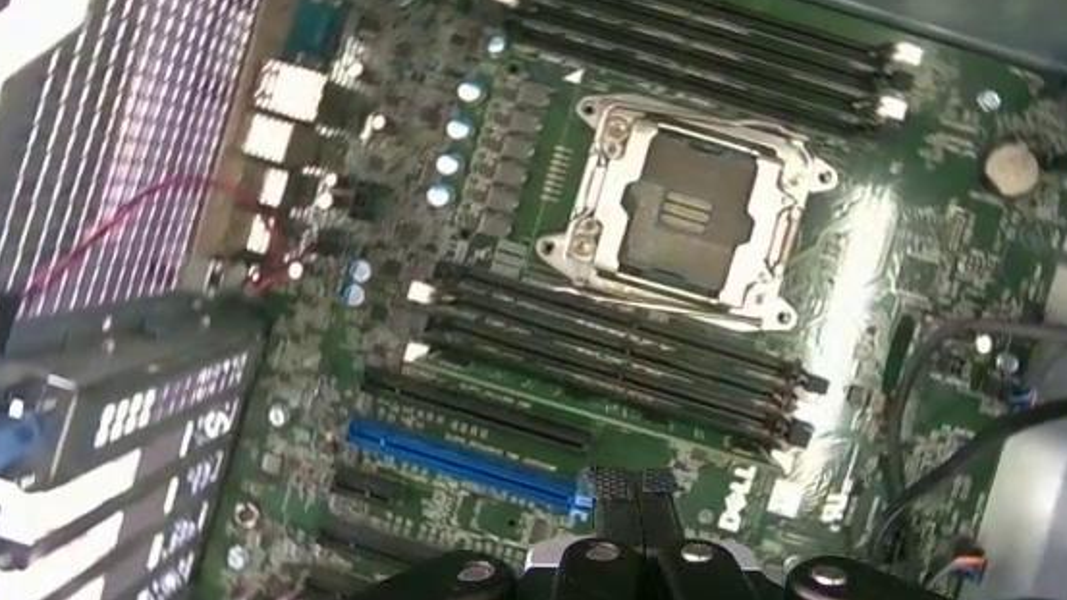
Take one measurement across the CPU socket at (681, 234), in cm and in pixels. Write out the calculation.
Actual span ≈ 7.6 cm
Edges: (665, 309), (708, 115)
Span in the image = √((708 − 665)² + (309 − 115)²) = 199 px
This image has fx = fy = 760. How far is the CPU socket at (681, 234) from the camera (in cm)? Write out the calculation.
Depth = focal length × actual span ÷ span in the image = 760 × 7.6 ÷ 199 = 29.0 cm
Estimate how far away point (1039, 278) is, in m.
0.290
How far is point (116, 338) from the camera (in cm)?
22.5
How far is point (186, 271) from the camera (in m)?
0.262
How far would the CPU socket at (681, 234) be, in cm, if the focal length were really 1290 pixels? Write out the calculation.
Depth = focal length × actual span ÷ span in the image = 1290 × 7.6 ÷ 199 = 49.3 cm
